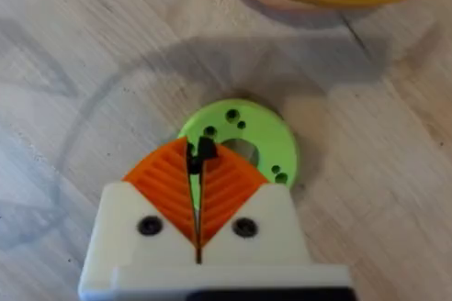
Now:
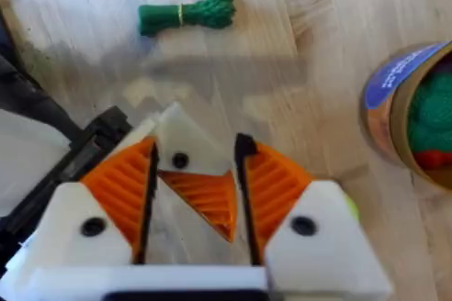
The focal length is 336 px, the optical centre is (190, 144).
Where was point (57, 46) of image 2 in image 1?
out of view
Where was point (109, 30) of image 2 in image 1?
out of view
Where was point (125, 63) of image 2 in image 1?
out of view
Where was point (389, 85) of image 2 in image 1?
out of view
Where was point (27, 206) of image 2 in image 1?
out of view
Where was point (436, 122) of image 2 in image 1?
out of view
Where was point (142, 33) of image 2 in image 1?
out of view
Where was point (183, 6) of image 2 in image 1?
out of view
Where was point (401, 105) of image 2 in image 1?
out of view
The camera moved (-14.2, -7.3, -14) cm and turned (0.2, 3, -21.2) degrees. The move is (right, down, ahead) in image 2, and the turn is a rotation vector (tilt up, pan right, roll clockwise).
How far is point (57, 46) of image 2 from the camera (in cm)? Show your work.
Same point in image 1: out of view, so can't triangulate
Depth ≈ 37.4 cm
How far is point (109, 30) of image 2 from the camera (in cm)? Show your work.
Same point in image 1: out of view, so can't triangulate
Depth ≈ 36.9 cm
